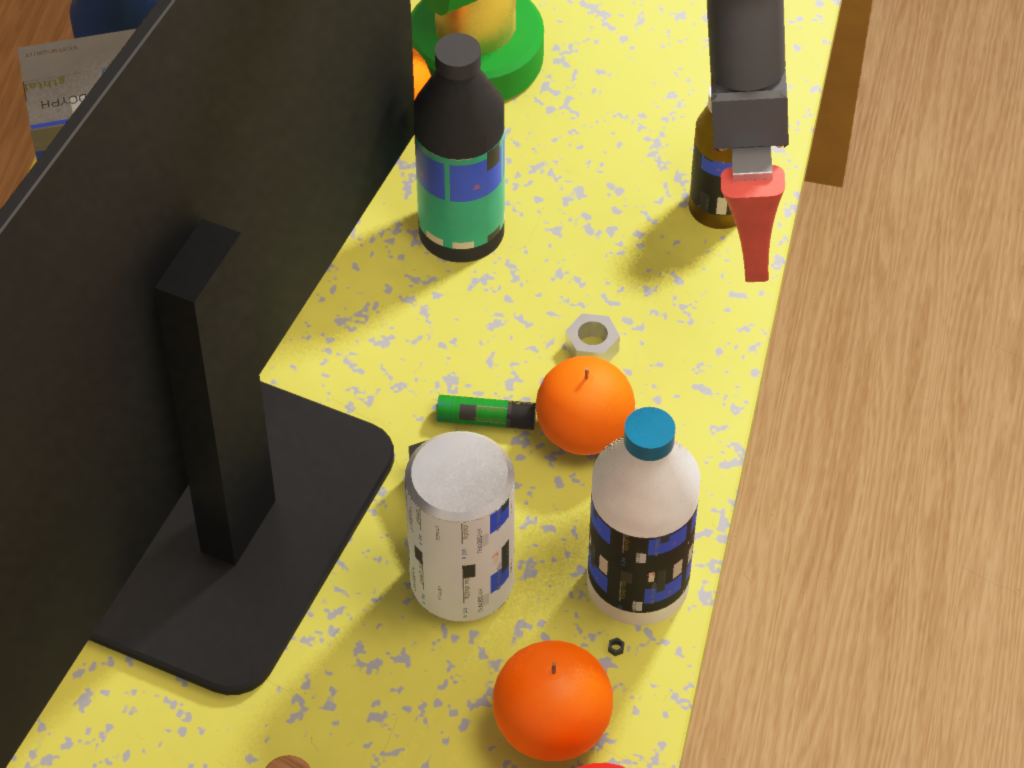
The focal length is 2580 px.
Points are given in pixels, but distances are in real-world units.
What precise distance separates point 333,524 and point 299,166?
23.8 centimetres

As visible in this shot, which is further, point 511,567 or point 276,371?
point 276,371

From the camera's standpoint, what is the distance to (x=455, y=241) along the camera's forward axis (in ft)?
5.851

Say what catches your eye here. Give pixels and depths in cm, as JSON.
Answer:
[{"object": "monitor", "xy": [177, 346], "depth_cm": 146.7}]

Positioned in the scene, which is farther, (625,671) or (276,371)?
(276,371)

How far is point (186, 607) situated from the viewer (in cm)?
162.3

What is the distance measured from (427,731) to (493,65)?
0.527 metres

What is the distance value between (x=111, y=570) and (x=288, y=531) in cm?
16.6

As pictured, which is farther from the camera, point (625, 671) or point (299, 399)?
point (299, 399)

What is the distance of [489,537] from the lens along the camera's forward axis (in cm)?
155.5

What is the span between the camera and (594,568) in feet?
5.273

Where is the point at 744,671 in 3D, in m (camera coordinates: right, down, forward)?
(0.225, 0.278, 2.498)

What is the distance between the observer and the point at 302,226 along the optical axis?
1.620 meters

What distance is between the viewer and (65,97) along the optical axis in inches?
63.18

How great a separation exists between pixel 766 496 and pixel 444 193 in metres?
0.957

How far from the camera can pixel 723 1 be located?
57.58 inches

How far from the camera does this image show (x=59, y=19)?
2564mm

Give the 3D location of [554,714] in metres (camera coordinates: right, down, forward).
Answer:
(0.025, 0.195, 1.521)
